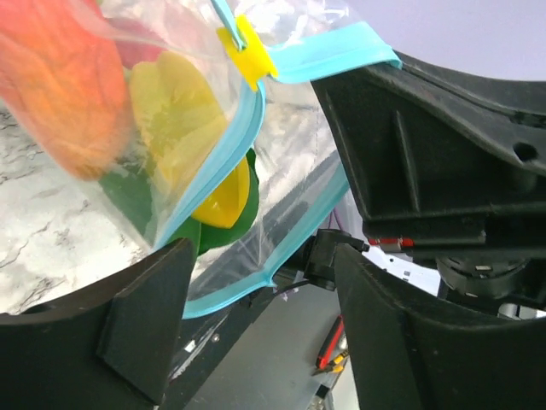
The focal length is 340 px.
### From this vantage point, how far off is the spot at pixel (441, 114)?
The spot at pixel (441, 114) sits about 11.3 centimetres away.

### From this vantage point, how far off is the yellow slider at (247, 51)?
The yellow slider at (247, 51) sits about 10.4 centimetres away.

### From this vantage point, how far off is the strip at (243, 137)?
The strip at (243, 137) sits about 12.1 centimetres away.

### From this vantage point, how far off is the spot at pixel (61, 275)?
The spot at pixel (61, 275) sits about 29.6 centimetres away.

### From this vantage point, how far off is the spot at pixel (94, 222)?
The spot at pixel (94, 222) sits about 31.3 centimetres away.

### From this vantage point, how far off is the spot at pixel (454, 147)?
The spot at pixel (454, 147) sits about 12.7 centimetres away.

